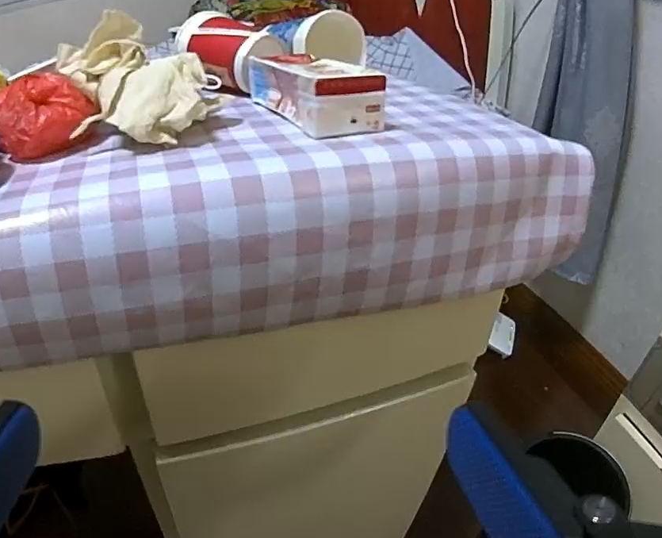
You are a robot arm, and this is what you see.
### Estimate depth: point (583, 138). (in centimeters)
Looks like 85.9 cm.

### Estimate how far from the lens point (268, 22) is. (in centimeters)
164.0 cm, roughly.

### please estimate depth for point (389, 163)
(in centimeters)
25.2 cm, roughly.

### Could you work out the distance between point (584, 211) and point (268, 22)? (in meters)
1.632 m

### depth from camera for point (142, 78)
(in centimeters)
25.3 cm from the camera.

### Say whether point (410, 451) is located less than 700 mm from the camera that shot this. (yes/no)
yes

